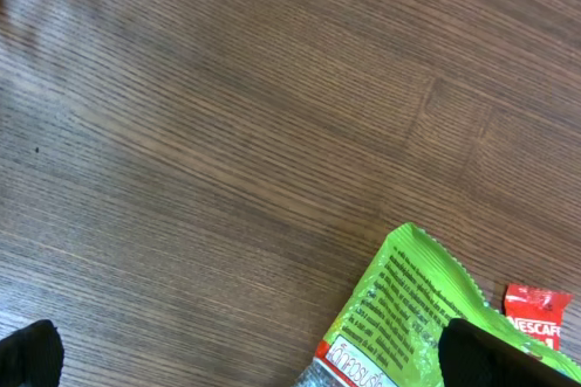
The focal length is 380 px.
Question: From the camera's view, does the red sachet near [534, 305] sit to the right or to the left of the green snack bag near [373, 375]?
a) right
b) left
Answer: a)

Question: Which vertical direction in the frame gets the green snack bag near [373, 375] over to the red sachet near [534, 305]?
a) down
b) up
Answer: b)

